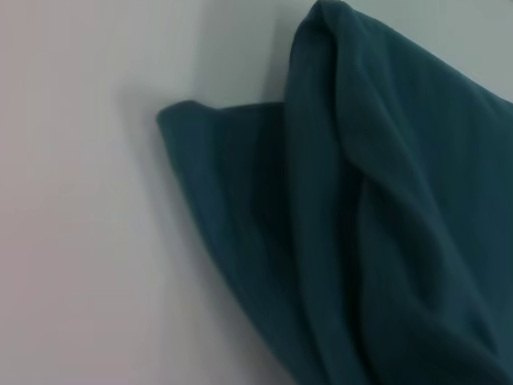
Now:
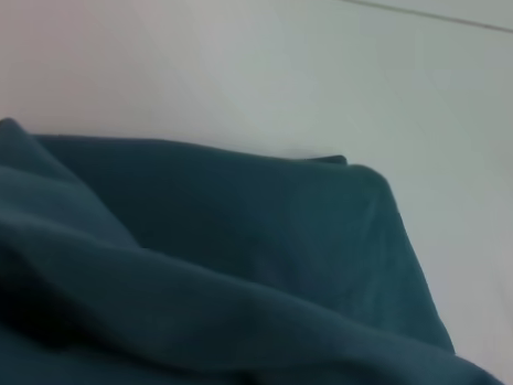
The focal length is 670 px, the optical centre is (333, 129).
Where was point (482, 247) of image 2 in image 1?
out of view
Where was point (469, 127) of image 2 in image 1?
out of view
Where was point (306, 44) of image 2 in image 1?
out of view
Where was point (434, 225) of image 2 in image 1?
out of view
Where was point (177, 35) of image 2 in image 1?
out of view
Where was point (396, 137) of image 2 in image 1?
out of view
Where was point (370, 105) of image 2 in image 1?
out of view
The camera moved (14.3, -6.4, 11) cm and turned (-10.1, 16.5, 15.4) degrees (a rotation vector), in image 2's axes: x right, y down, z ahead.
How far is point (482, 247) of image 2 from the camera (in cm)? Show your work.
Same point in image 1: out of view, so can't triangulate
Estimated depth: about 45.5 cm
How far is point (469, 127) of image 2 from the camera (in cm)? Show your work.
Same point in image 1: out of view, so can't triangulate
Estimated depth: about 52.8 cm
